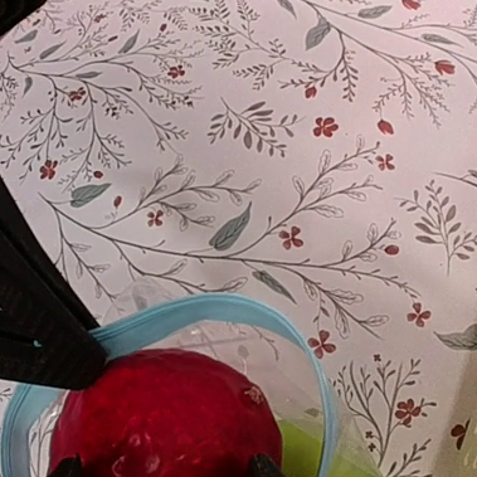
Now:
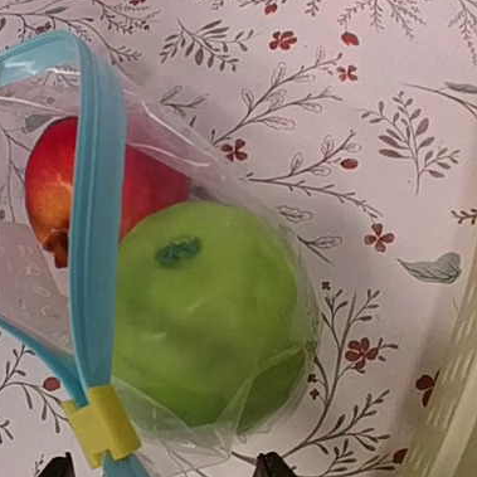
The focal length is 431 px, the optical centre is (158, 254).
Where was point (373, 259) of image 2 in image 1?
[414, 334]
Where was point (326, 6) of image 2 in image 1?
[361, 92]
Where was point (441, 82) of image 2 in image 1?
[464, 169]
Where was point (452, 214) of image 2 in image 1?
[476, 291]
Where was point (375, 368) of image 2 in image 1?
[419, 422]
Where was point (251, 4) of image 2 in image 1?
[291, 86]
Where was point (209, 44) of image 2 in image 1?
[256, 127]
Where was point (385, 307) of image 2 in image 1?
[425, 373]
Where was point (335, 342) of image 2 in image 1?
[386, 404]
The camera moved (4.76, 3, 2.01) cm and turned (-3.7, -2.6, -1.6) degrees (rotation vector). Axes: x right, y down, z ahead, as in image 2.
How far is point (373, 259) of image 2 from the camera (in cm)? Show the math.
Same point in image 1: (414, 334)
Lens distortion: too large to triangulate
Depth by eye ≈ 16.6 cm
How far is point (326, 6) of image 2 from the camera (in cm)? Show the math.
Same point in image 1: (361, 92)
Lens distortion: too large to triangulate
Depth by eye ≈ 21.5 cm
